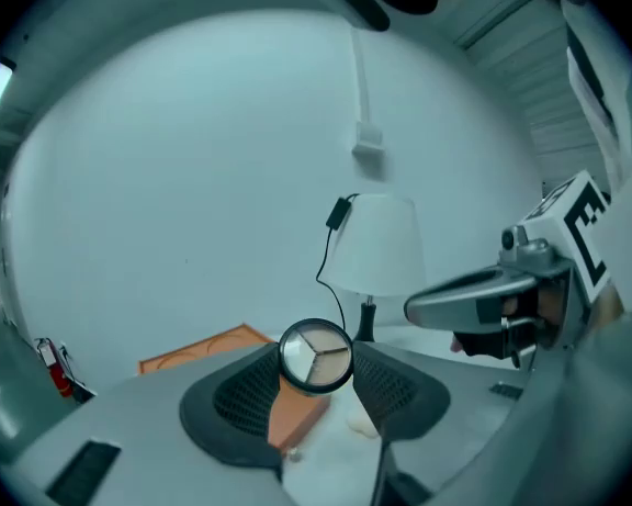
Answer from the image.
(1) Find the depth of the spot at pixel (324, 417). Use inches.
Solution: approximately 7.8 in
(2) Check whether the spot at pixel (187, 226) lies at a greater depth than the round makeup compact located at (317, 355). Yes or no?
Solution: yes
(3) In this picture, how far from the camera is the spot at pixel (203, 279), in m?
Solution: approximately 0.413 m
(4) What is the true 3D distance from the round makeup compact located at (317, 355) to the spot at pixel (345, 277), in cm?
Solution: approximately 19.7 cm
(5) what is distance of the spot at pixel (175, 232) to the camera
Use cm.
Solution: approximately 38.8 cm
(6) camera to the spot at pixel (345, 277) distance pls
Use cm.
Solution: approximately 27.9 cm
